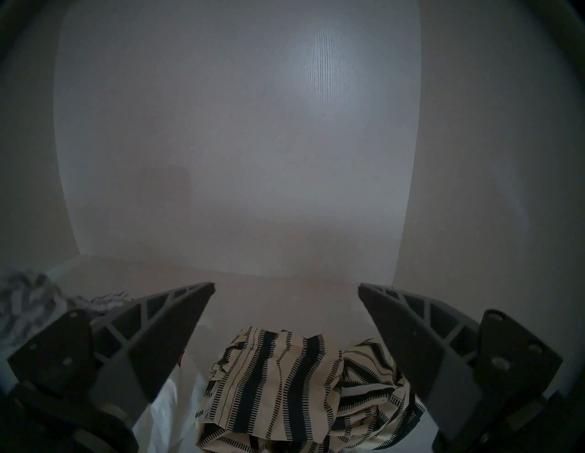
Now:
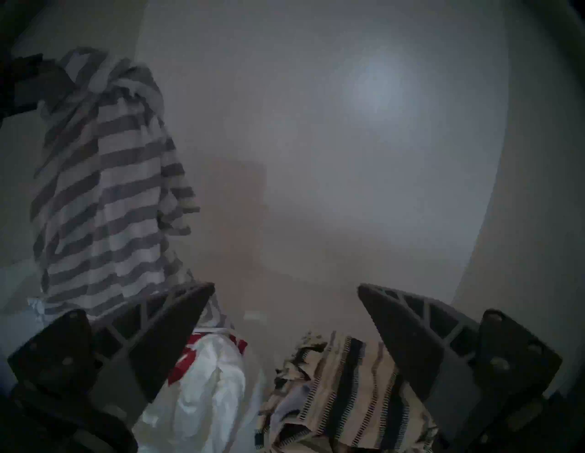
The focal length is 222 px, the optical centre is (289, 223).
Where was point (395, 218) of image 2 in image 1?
[322, 201]
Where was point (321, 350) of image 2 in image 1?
[242, 347]
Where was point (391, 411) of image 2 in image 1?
[293, 402]
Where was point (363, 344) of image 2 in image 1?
[276, 337]
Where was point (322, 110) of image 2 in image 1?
[231, 105]
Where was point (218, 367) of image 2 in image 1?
hidden
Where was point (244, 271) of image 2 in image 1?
[191, 279]
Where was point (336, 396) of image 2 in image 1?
[243, 393]
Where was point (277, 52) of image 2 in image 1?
[179, 55]
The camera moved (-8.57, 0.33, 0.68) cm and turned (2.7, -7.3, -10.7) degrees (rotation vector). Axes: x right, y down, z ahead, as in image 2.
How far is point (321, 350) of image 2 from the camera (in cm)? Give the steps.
In image 1: (242, 347)
Lens distortion: too large to triangulate
Estimated depth ≈ 24.0 cm
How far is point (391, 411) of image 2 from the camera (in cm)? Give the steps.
In image 1: (293, 402)
Lens distortion: too large to triangulate
Estimated depth ≈ 14.9 cm
